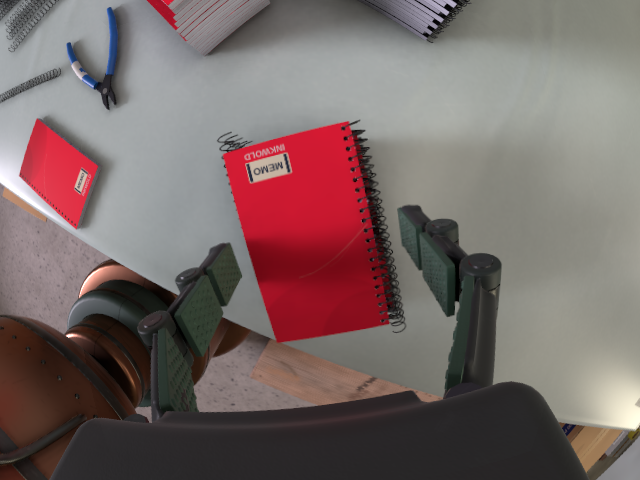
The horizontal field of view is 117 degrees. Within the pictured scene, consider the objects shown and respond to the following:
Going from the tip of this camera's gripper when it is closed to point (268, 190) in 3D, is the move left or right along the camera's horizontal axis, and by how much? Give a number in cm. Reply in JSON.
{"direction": "left", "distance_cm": 2.7}

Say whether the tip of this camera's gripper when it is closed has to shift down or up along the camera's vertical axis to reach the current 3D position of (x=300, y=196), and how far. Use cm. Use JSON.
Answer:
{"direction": "up", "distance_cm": 3.3}

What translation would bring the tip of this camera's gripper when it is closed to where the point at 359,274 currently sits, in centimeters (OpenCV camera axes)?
(2.6, 1.3, 1.6)

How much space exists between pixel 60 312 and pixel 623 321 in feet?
6.368

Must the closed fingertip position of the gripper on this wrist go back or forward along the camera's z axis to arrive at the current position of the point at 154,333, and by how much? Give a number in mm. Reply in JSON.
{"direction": "back", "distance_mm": 63}

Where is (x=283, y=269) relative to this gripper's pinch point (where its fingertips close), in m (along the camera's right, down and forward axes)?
(-0.020, 0.010, 0.019)

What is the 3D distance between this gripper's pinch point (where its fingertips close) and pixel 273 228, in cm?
3.2

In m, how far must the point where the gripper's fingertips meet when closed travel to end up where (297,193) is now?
0.037

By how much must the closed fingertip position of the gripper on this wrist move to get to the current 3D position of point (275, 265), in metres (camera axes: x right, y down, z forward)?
(-0.025, 0.008, 0.019)

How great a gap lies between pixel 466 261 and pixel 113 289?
657mm

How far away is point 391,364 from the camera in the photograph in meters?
0.303

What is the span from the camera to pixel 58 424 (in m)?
0.205

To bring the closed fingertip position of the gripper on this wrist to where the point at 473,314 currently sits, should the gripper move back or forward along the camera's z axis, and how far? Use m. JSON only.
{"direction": "back", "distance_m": 0.090}

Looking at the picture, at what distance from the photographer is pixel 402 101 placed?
0.246 m

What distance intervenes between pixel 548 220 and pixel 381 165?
194 millimetres

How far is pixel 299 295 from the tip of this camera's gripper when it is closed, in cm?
3.6

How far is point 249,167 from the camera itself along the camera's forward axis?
0.176 metres

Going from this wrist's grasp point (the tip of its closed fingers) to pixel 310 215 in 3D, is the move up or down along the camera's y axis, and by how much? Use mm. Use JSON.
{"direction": "up", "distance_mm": 22}

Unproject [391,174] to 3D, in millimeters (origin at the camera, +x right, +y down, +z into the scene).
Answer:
(62, -56, 261)

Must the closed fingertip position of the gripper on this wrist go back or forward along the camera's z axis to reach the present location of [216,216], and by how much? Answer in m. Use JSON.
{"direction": "forward", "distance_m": 0.099}
